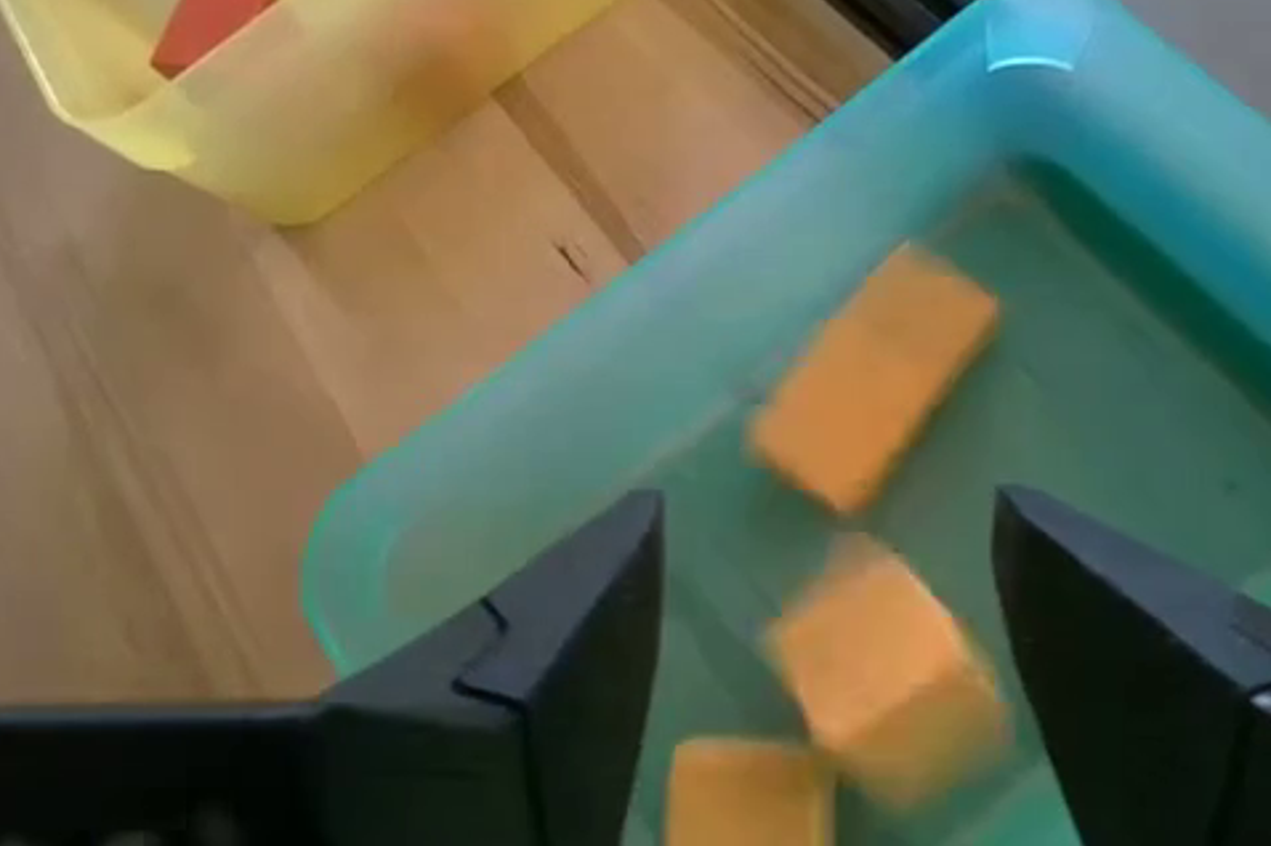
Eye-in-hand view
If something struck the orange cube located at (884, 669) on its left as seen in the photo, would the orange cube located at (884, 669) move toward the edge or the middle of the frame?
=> the edge
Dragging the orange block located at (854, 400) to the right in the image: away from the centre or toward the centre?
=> away from the centre
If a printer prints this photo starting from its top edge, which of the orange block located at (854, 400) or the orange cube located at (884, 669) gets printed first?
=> the orange block
